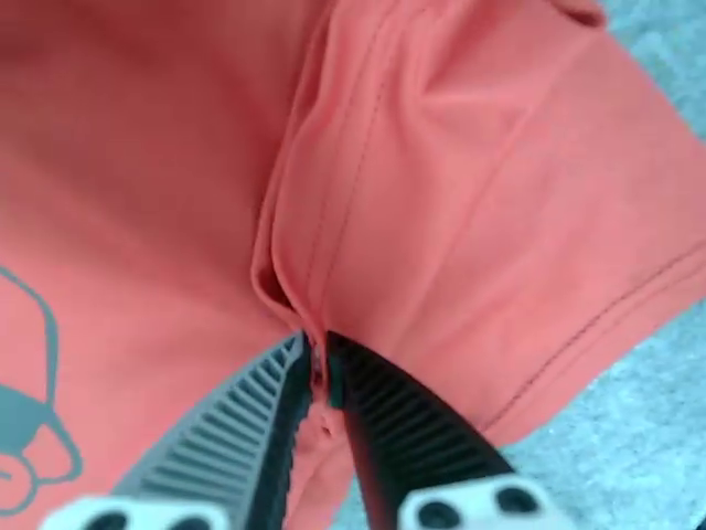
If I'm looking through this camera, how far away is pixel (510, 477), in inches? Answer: Roughly 3.0 in
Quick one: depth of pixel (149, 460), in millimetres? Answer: Roughly 85 mm
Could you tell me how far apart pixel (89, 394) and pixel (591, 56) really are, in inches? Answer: Roughly 6.1 in
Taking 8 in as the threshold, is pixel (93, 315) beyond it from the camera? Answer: No
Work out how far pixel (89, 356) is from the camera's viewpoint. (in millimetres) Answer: Roughly 137 mm
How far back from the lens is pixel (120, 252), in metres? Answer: Roughly 0.125 m
